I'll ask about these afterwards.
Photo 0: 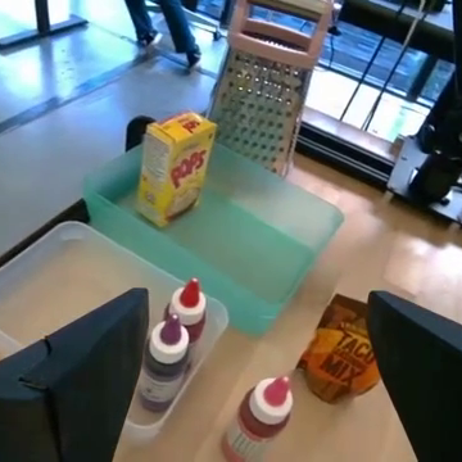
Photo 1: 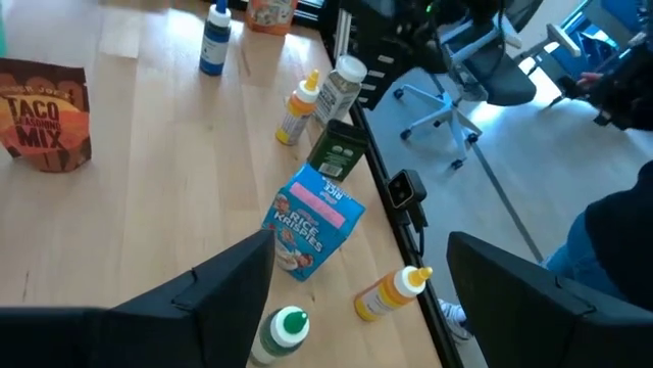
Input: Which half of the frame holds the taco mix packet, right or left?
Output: Left.
